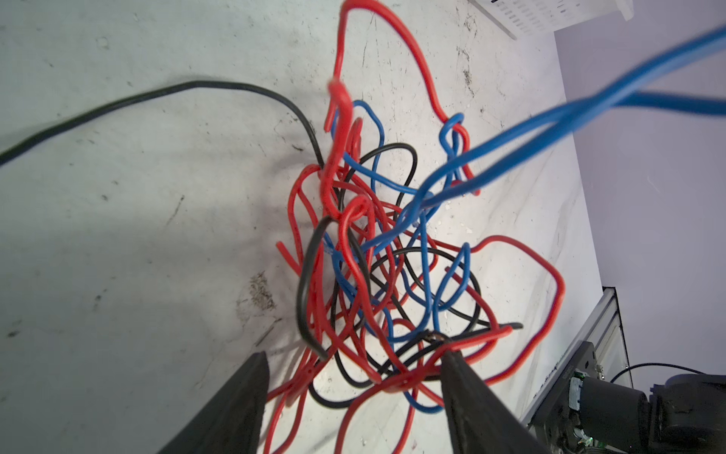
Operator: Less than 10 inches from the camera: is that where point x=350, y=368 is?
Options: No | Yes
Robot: Yes
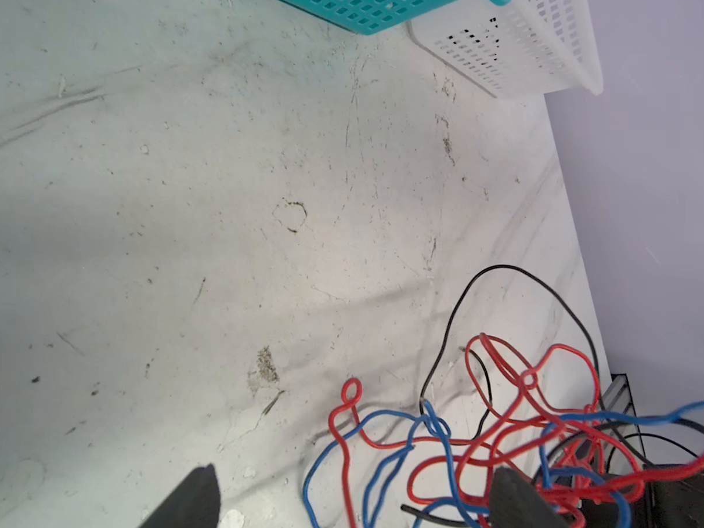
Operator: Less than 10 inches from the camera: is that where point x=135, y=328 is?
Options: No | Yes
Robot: Yes
